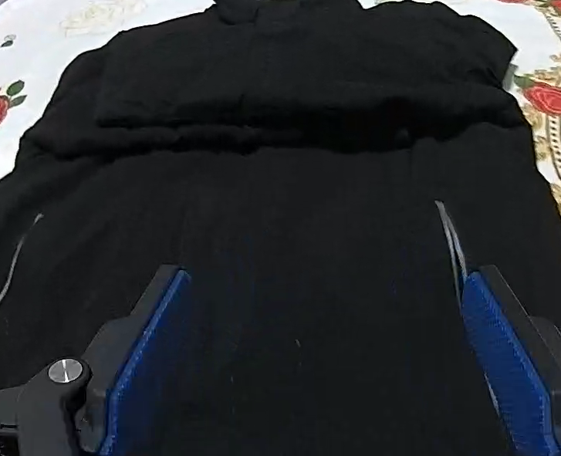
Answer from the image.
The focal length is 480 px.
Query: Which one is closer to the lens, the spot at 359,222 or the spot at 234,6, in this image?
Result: the spot at 359,222
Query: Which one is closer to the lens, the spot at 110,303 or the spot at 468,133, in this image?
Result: the spot at 110,303
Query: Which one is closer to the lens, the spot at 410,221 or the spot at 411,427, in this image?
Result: the spot at 411,427
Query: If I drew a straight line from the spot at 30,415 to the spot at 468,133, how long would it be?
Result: 37.7 cm
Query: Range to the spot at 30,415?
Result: 6.8 cm
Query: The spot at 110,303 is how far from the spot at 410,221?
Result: 21.4 cm
